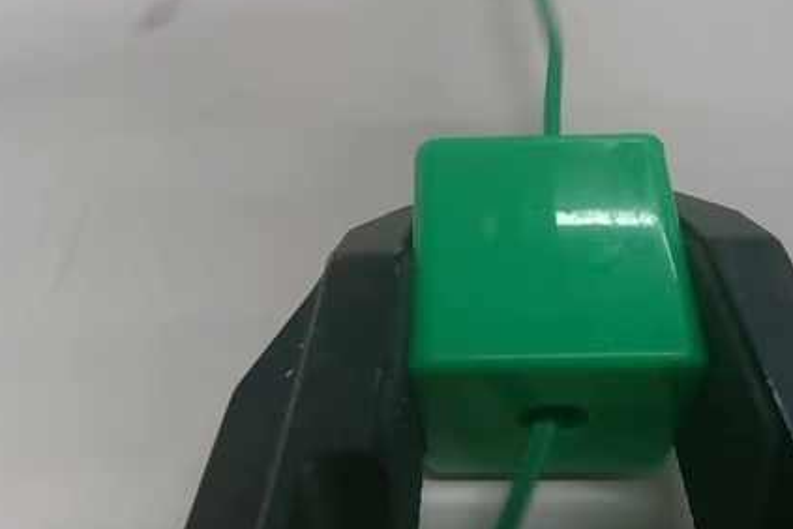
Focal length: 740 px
How wide does the hand have to open to take the dark green block, in cm? -> ~2.7 cm.
what length is the dark green block
In cm, please. -> ~3.9 cm.
